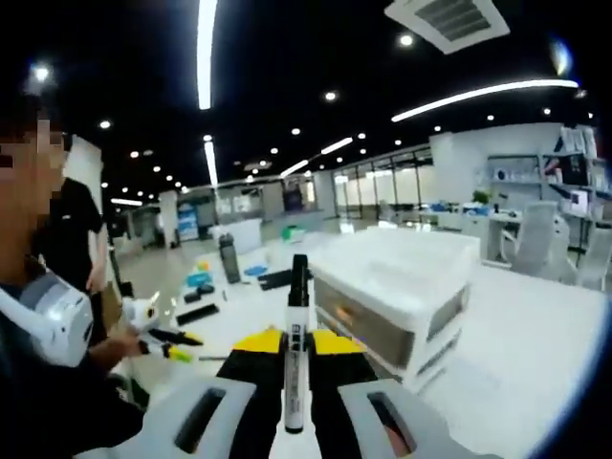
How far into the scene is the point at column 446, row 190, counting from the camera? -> Looking through the camera, the point at column 446, row 190 is about 13.3 feet away.
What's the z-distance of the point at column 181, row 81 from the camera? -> From the viewpoint of this photo, the point at column 181, row 81 is 5.4 feet away.
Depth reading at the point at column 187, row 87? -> The point at column 187, row 87 has a depth from the camera of 6.0 feet.
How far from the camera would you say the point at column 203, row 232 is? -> Measured from the camera, the point at column 203, row 232 is 19.4 feet away.
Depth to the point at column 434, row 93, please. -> Relative to the camera, the point at column 434, row 93 sits at a depth of 7.1 feet.
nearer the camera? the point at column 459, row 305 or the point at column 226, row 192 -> Looking at the point at column 459, row 305 and the point at column 226, row 192, what sits nearer the lens is the point at column 459, row 305.
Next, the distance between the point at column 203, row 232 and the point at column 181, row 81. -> The real-world distance between the point at column 203, row 232 and the point at column 181, row 81 is approximately 16.1 feet.
